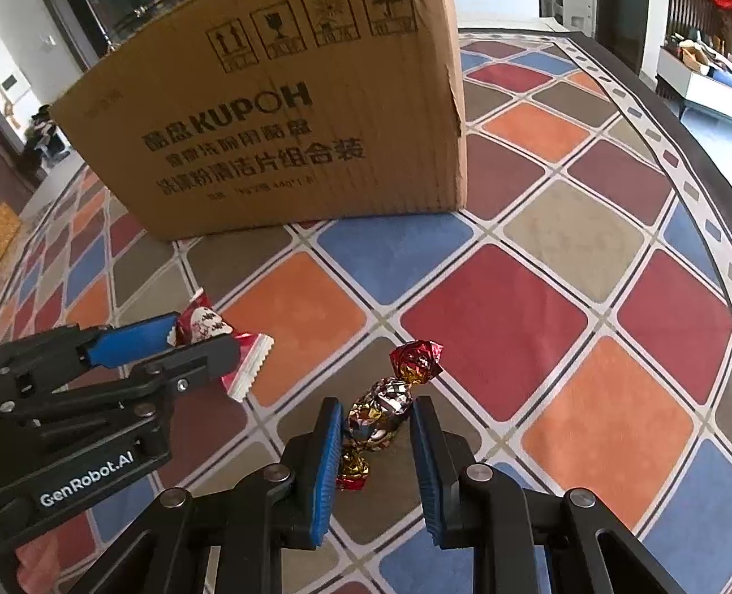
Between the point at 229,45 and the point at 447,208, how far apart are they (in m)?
0.14

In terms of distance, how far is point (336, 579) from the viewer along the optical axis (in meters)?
0.10

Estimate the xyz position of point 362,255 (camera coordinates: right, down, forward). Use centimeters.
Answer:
(-0.2, -2.2, 18.8)

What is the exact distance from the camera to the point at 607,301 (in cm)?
14.0

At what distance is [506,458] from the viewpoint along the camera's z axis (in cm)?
11.7

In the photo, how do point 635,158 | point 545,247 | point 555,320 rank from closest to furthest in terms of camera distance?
point 555,320
point 545,247
point 635,158

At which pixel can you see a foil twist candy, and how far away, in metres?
[380, 410], 0.108 metres

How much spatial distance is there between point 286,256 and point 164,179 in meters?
0.09

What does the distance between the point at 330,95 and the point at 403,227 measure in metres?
0.09

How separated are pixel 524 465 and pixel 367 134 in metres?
0.15

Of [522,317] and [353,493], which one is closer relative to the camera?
[353,493]

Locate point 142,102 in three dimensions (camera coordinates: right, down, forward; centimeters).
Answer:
(-11.3, -10.0, 12.9)

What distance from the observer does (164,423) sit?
87 mm

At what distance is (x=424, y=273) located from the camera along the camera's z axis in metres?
0.17

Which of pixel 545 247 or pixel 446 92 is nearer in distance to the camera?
pixel 446 92

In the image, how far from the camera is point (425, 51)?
106 millimetres

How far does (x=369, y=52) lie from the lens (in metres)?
0.11

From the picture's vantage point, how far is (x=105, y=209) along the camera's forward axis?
335 millimetres
